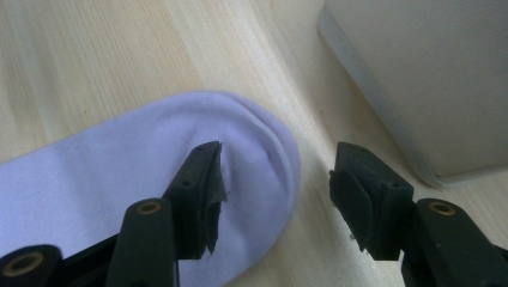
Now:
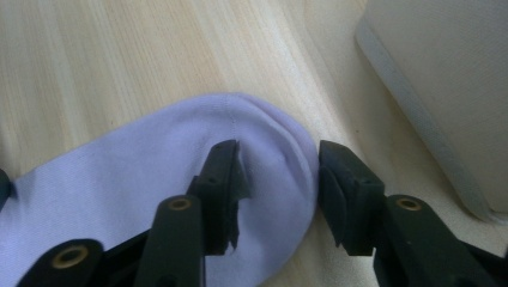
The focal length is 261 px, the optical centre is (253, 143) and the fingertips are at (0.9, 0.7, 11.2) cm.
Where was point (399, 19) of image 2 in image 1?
[353, 7]
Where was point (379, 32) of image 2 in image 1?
[337, 21]
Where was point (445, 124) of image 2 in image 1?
[396, 101]
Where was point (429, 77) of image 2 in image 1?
[380, 58]
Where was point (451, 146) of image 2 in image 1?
[402, 120]
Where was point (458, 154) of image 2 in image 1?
[408, 127]
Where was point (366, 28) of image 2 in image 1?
[326, 16]
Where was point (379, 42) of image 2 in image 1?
[338, 30]
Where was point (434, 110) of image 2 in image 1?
[386, 89]
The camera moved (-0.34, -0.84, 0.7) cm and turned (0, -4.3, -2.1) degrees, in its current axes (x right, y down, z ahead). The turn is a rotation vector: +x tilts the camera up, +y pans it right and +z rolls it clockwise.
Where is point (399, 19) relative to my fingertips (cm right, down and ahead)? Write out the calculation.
In image 1: (353, 7)
Lens distortion: small
Without the rotation = (353, 7) rotated by (0, 4.3, 2.1) degrees = (381, 7)
Disparity in x = 381 - 399 = -18 px
Pixels from centre = 381 - 253 = 128 px
Depth = (focal length * move right - pixels from centre * move ahead) / disparity = (261 * (-0.34) - 128 * 0.7) / (-18) = (-88.74 - 89.6) / (-18) = -178.34 / (-18) = 9.9 cm
Right of the camera = (x - centre x) * depth / focal length = (399 - 253) * 9.9 / 261 = 5.5 cm
Down from the camera = (y - centre y) * depth / focal length = (19 - 143) * 9.9 / 261 = -4.7 cm
Offset = (right, down, depth) - fingertips = (5.5, -4.7, 9.9) - (0.9, 0.7, 11.2) = (4.6, -5.4, -1.3) cm
Would the fingertips close on that exact spot? no
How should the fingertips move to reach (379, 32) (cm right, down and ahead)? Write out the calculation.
In image 1: (337, 21)
Lens distortion: small
Without the rotation = (337, 21) rotated by (0, 4.3, 2.1) degrees = (364, 21)
Disparity in x = 364 - 379 = -15 px
Pixels from centre = 364 - 253 = 111 px
Depth = (focal length * move right - pixels from centre * move ahead) / disparity = (261 * (-0.34) - 111 * 0.7) / (-15) = (-88.74 - 77.7) / (-15) = -166.44 / (-15) = 11.1 cm
Right of the camera = (x - centre x) * depth / focal length = (379 - 253) * 11.1 / 261 = 5.4 cm
Down from the camera = (y - centre y) * depth / focal length = (32 - 143) * 11.1 / 261 = -4.7 cm
Offset = (right, down, depth) - fingertips = (5.4, -4.7, 11.1) - (0.9, 0.7, 11.2) = (4.5, -5.4, -0.1) cm
Would the fingertips close on that exact spot? no
